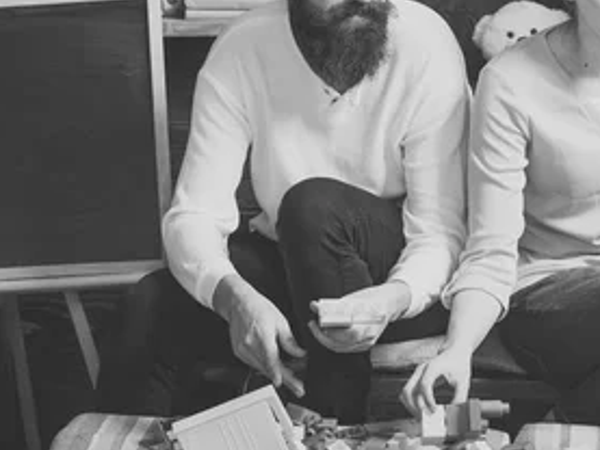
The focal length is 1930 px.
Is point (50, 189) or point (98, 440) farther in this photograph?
point (50, 189)

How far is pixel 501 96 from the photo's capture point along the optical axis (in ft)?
9.57

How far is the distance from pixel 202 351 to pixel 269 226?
0.83 ft

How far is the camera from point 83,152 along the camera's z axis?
335cm

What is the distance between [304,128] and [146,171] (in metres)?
0.40

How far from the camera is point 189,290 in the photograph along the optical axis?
298 centimetres

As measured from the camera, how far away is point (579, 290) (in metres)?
2.86

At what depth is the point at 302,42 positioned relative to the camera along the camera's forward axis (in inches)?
120

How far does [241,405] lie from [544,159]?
24.1 inches

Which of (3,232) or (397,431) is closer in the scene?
(397,431)

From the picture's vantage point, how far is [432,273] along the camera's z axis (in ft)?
9.54

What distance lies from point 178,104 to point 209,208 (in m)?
0.86

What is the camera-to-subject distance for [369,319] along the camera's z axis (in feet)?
9.13

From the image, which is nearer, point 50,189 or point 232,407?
point 232,407

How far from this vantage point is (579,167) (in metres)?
2.92

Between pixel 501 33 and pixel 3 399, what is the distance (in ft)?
3.76

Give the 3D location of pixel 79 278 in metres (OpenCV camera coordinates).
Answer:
(-0.38, 0.09, 3.33)

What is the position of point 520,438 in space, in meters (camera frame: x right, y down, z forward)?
(0.32, 0.31, 2.76)

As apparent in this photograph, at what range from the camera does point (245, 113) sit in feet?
10.2

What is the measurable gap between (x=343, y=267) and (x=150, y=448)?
39 cm

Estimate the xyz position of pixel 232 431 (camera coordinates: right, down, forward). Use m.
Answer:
(-0.09, 0.29, 2.74)
